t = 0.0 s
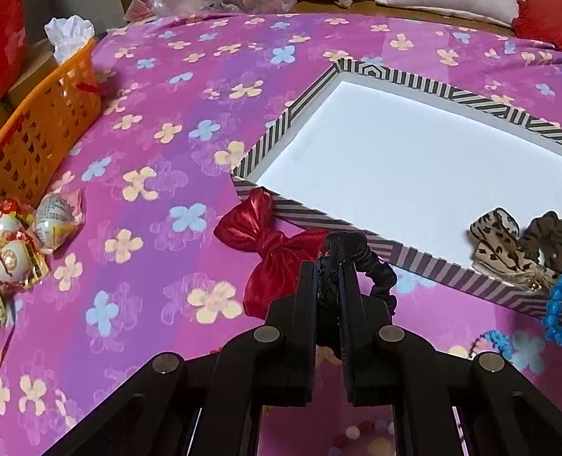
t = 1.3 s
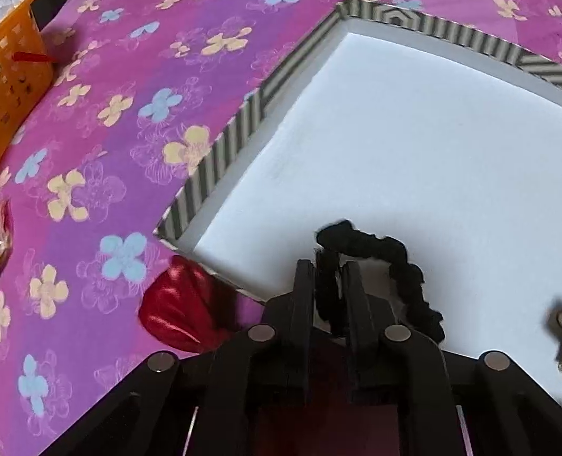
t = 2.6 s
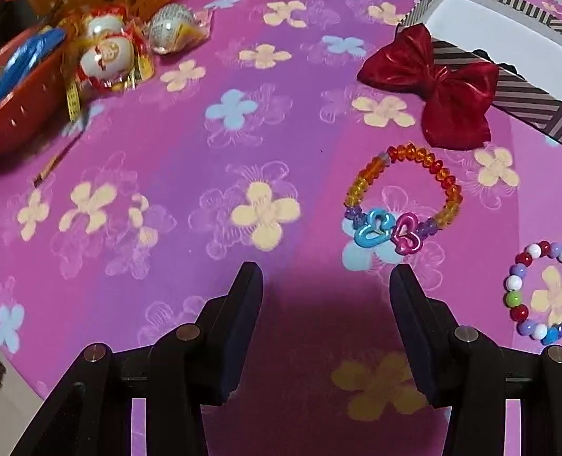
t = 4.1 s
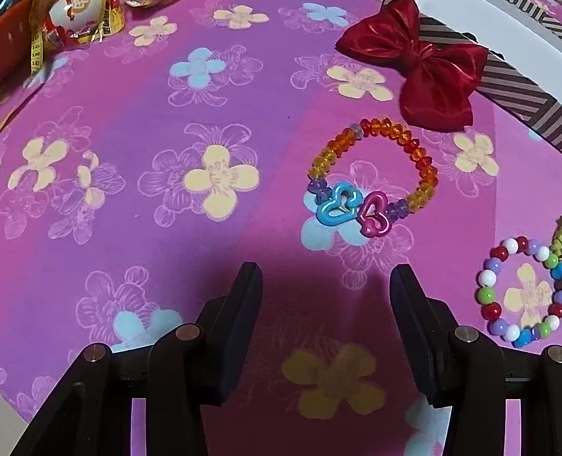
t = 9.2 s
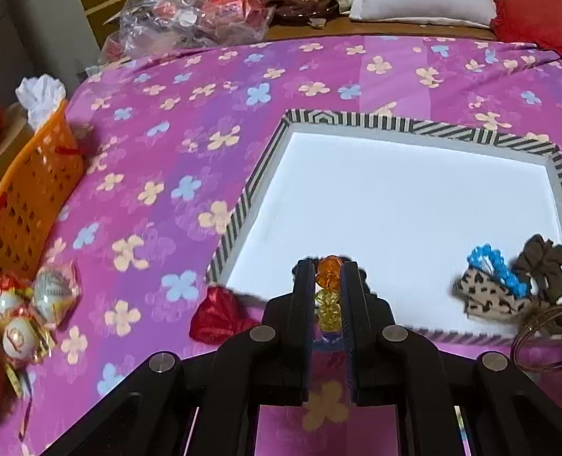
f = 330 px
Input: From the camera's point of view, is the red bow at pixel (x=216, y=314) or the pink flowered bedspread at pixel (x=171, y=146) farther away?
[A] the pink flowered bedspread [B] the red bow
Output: [A]
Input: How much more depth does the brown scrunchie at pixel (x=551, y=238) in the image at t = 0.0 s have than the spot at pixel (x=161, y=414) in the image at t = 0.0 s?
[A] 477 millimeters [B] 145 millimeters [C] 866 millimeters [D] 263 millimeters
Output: [B]
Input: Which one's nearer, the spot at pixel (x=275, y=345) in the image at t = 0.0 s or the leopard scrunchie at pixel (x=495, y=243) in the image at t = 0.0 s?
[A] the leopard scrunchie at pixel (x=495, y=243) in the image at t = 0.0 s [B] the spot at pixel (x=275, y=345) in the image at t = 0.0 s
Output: [B]
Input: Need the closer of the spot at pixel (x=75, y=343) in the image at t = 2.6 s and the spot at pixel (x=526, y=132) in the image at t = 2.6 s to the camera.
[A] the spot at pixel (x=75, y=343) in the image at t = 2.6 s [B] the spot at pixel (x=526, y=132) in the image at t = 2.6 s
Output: [A]
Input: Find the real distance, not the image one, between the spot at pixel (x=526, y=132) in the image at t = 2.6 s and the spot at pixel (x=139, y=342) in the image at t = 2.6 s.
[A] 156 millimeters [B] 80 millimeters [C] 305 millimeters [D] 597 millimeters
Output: [C]
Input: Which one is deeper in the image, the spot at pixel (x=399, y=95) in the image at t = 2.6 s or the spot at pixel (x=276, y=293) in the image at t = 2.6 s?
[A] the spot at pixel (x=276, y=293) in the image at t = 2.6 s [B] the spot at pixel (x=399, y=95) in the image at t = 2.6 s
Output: [B]
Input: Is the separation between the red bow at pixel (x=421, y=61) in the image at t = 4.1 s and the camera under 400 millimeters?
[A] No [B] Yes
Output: [B]
